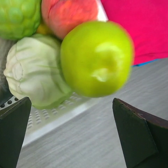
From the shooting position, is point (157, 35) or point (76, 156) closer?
point (76, 156)

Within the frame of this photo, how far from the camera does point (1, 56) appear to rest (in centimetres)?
18.0

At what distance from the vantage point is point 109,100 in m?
0.267

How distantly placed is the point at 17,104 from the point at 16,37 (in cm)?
8.0

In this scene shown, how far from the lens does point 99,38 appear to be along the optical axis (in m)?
0.112

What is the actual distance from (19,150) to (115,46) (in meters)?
0.119

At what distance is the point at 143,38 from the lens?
255 millimetres

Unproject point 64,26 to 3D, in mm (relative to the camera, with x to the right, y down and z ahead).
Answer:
(-19, -57, 135)

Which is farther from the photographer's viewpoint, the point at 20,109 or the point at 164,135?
the point at 20,109

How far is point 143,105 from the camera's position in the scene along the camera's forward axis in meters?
0.286

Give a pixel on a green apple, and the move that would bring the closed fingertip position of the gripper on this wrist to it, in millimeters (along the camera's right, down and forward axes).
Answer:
(98, 57), offset (24, -40, -37)

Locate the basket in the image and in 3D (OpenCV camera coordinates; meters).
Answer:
[51,121], at (-0.037, 0.042, 0.155)

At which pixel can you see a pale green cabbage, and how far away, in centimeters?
[35,75], 14.1 centimeters

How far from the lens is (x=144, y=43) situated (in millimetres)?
256

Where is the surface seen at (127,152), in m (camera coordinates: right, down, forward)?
(0.035, 0.056, 0.113)

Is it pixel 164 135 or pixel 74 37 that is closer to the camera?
pixel 164 135

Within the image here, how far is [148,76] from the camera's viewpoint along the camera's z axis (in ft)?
0.963

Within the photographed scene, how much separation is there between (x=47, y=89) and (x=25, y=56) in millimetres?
41

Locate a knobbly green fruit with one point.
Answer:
(7, 15)

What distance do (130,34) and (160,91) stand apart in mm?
141

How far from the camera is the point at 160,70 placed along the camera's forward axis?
303mm
